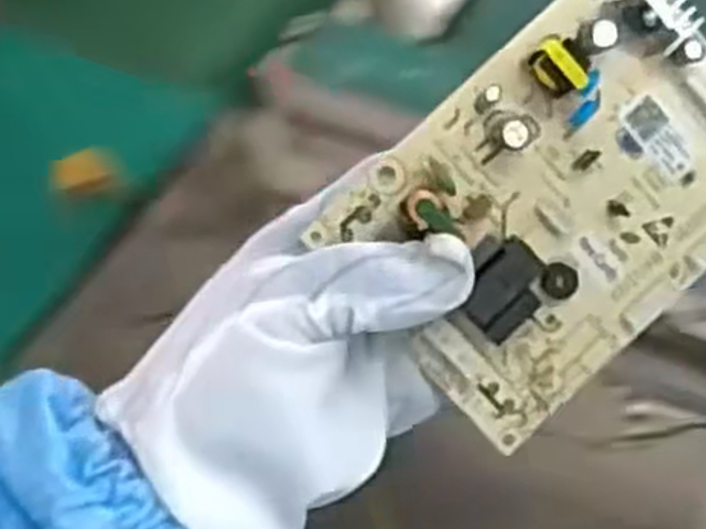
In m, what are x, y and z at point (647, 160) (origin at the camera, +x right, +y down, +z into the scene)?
(0.096, -0.034, 0.336)

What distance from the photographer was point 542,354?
342mm

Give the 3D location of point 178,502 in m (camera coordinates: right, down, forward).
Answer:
(-0.048, 0.067, 0.303)

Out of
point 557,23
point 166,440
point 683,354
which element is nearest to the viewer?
point 166,440

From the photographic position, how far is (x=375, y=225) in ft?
1.10

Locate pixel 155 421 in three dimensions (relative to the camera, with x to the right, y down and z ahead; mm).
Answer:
(-54, 44, 302)

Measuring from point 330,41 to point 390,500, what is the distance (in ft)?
2.38

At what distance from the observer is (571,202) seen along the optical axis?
13.29 inches

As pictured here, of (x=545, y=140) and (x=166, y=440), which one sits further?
(x=545, y=140)

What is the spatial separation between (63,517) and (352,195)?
12.6 cm

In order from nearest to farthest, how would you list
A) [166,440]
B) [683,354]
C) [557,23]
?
[166,440], [557,23], [683,354]

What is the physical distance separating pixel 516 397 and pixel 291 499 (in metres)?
0.08

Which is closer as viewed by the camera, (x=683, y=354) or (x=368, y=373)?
(x=368, y=373)

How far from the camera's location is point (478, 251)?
337 millimetres

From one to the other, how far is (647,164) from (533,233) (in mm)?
44

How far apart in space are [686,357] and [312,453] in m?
0.27

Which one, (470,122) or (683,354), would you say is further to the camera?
(683,354)

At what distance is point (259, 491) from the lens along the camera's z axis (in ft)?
1.03

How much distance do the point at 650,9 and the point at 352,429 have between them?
0.516 ft

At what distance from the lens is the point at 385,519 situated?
1.12 meters

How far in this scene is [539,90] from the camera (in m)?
0.33

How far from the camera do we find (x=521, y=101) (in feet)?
1.09

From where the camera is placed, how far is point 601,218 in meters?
0.34
